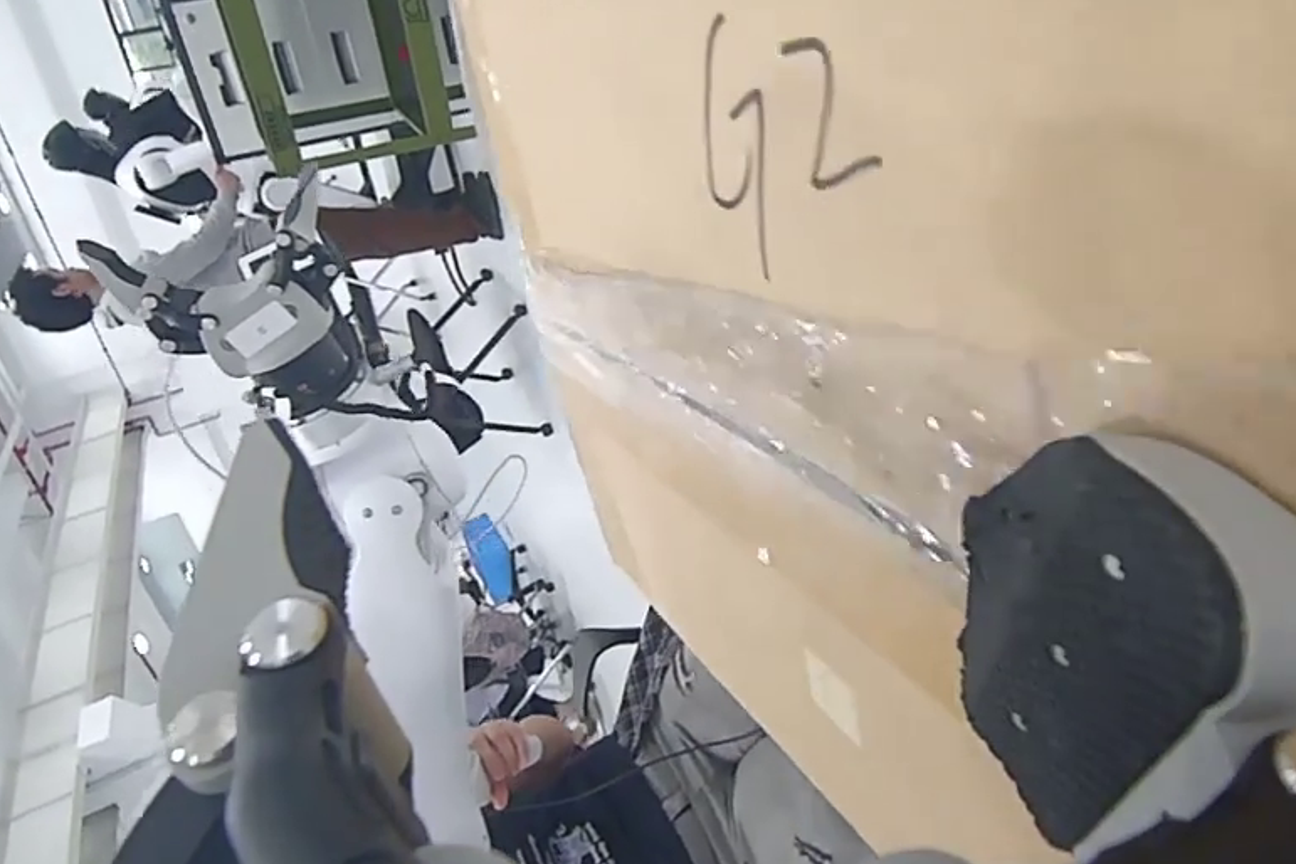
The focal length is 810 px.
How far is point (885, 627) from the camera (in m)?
0.160
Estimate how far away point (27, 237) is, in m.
5.499
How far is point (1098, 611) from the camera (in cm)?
7.8
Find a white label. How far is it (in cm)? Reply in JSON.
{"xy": [826, 688], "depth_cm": 19.7}
